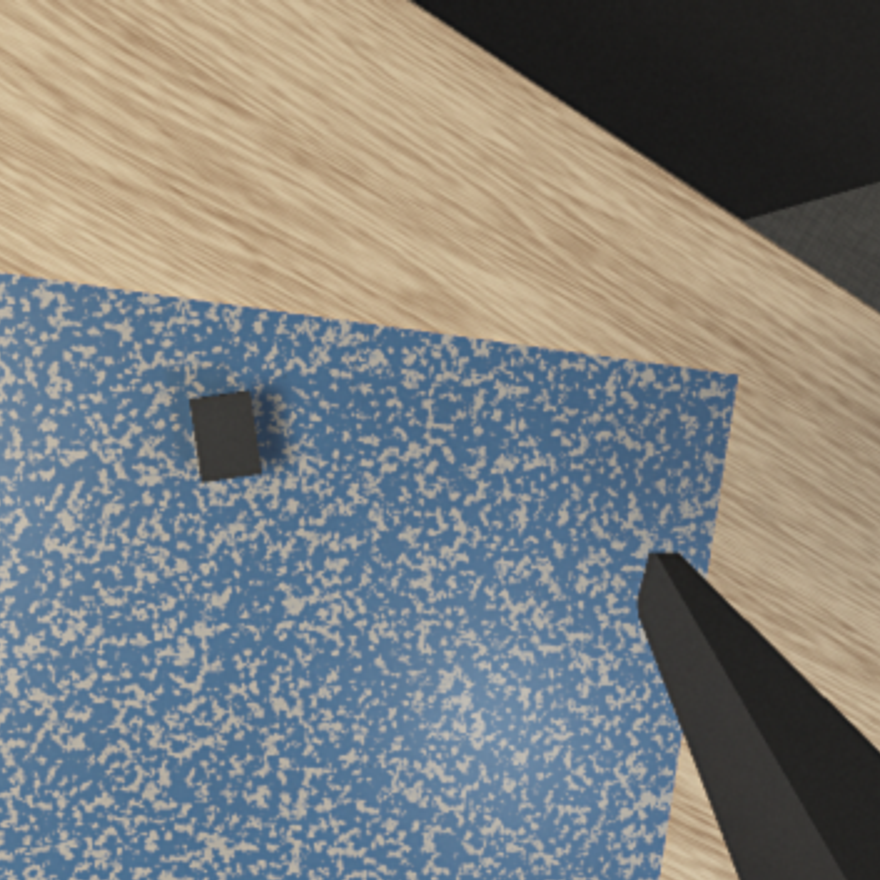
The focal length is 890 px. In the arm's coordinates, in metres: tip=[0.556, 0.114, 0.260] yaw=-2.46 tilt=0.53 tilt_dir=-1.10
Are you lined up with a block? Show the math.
Block: pixel (225, 437)
Going straight down, the gripper lands at: (241, 454)
Error right in the image ~ -0.006 m
Error up in the image ~ 0.006 m
Image right, in the arm's axes = (cos(yaw), sin(yaw)) = (cos(-2.46), sin(-2.46)) = (-0.777, -0.630)
Image up, in the arm's axes = (-sin(yaw), cos(yaw)) = (0.630, -0.777)
Move = error right * image right + error up * image up = -0.006 * (-0.777, -0.630) + 0.006 * (0.630, -0.777) = (0.008, -0.001) m
Goal = tip + move = (0.556, 0.114) + (0.008, -0.001) = (0.564, 0.113) m
Distance to move = sqrt(0.008**2 + (-0.001)**2) = 0.008 m
Lined up (within 0.02 m)? 0.008 < 0.02, so yes
